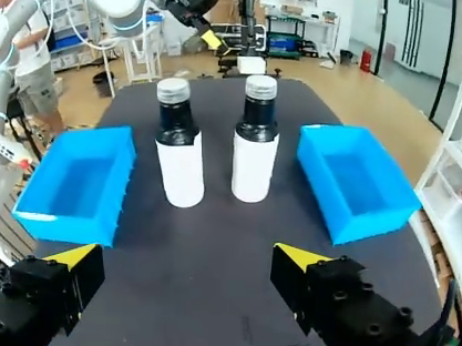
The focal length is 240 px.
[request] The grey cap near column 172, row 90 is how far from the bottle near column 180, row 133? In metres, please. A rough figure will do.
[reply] Just about 0.06 metres.
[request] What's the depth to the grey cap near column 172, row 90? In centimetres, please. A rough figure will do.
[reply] About 26 centimetres from the camera.
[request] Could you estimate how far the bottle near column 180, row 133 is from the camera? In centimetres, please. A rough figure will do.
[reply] I'd estimate 29 centimetres.
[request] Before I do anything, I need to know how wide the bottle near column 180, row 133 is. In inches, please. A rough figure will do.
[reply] 2 inches
